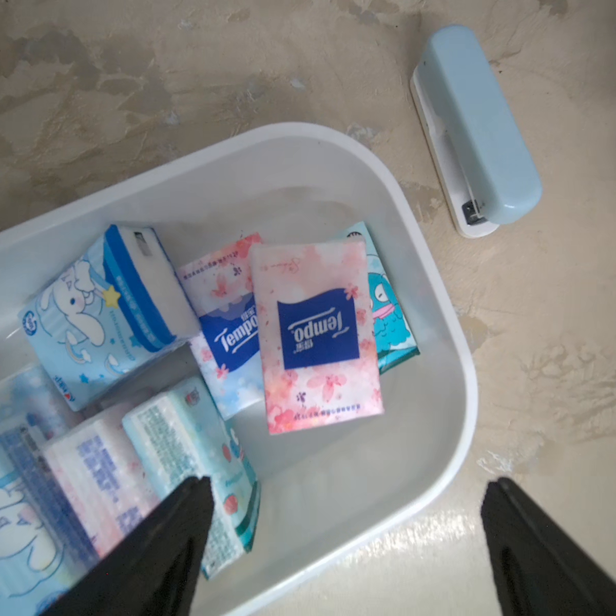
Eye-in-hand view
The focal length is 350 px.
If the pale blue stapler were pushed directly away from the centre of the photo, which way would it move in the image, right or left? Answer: right
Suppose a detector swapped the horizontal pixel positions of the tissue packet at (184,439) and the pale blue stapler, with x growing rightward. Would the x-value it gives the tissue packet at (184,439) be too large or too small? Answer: too large
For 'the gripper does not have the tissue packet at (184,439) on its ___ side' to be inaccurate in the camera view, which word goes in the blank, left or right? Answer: left
